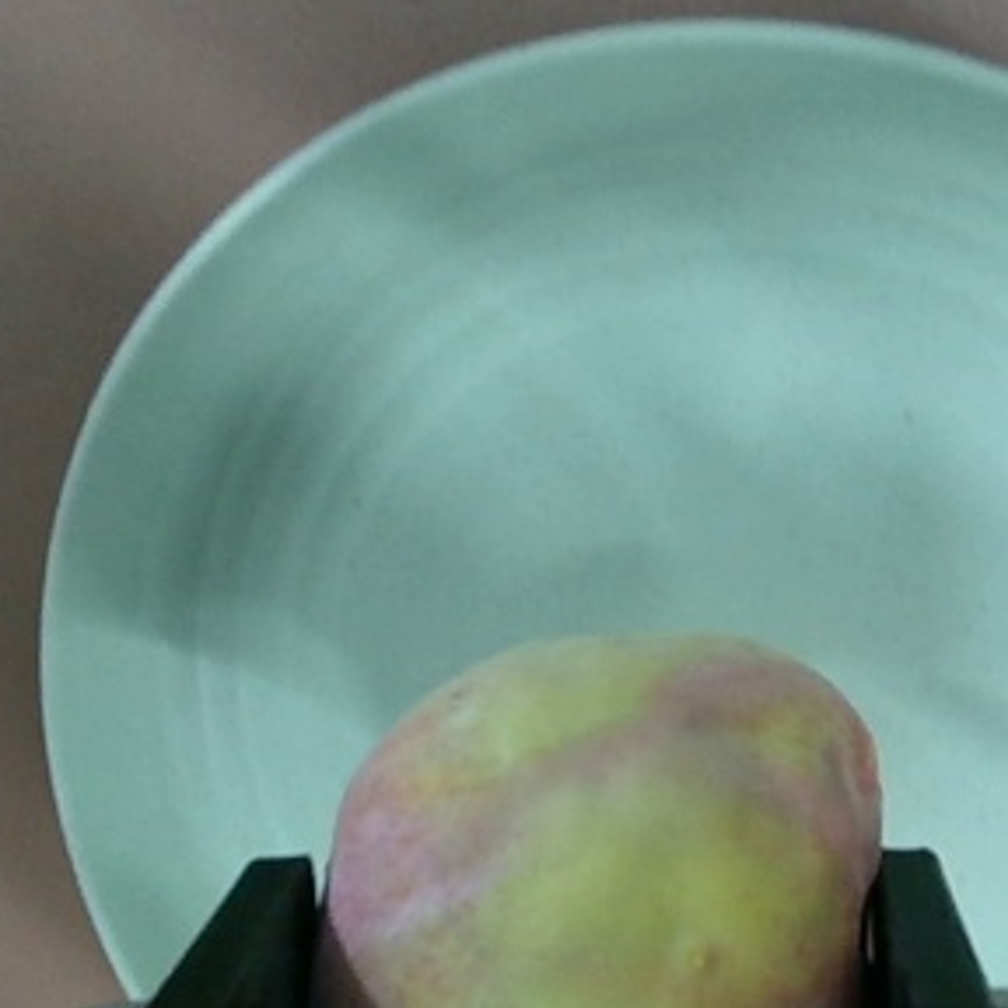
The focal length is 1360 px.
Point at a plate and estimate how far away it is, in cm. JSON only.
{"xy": [827, 344], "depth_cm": 20.2}
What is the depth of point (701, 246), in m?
0.201
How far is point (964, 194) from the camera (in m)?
0.188
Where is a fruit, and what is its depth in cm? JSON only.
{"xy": [586, 1002], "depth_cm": 12.4}
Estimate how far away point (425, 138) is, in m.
0.194
